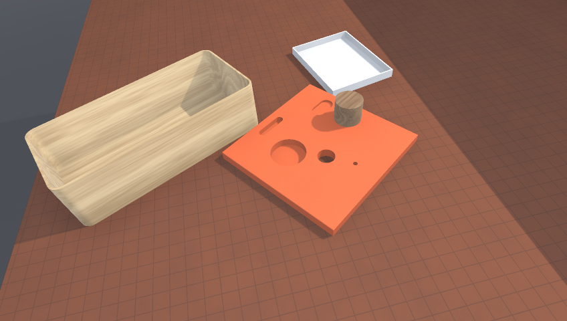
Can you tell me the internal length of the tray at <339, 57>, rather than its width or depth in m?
0.127 m.

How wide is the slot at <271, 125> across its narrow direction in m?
0.010 m.

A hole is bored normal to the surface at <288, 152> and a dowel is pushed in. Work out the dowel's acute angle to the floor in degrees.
90 deg.

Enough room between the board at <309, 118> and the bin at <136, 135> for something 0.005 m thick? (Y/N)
Y.

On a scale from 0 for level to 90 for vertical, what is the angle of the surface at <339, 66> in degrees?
0 deg.

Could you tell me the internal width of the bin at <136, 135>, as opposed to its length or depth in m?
0.107 m.

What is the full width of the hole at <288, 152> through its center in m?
0.043 m.

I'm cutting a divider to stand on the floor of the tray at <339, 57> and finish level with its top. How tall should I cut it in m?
0.010 m.

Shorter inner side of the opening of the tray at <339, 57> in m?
0.097 m.

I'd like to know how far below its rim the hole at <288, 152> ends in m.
0.010 m.

